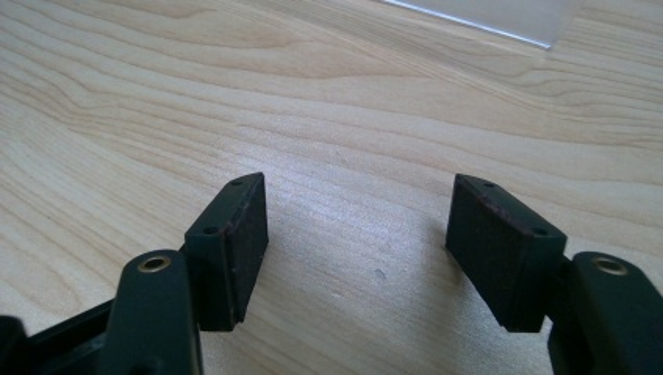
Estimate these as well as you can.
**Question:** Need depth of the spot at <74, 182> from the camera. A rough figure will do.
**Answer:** Depth: 5 in.

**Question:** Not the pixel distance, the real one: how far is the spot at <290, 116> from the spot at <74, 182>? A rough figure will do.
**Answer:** Estimated: 3 in.

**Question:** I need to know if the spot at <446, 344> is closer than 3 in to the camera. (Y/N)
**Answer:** N

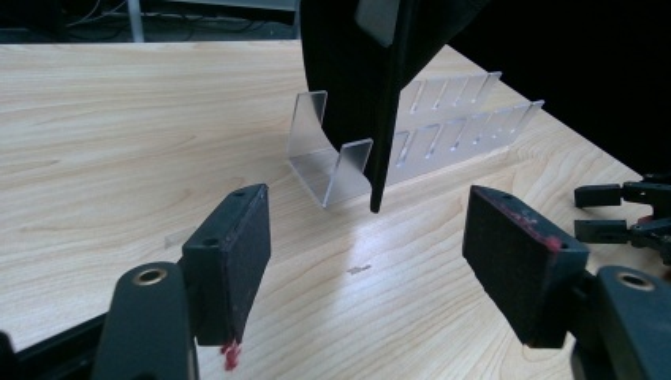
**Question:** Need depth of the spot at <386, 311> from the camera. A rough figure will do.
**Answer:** Depth: 9 in.

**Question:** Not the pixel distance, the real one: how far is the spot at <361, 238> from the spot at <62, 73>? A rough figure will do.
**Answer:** Estimated: 12 in.

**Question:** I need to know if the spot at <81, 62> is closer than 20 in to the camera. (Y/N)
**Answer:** Y

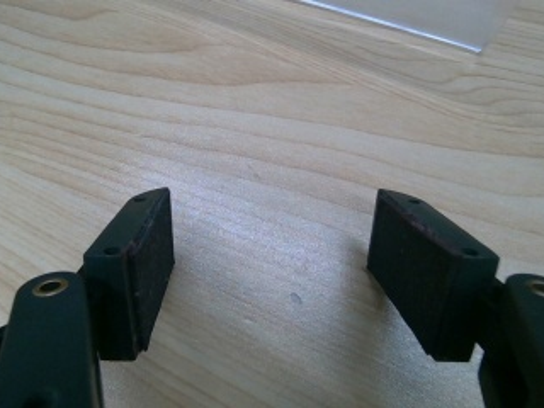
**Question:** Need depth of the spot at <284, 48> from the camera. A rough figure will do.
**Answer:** Depth: 6 in.

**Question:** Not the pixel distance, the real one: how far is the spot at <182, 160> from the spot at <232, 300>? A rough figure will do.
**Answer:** Estimated: 2 in.

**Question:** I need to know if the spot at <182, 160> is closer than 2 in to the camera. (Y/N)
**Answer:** N

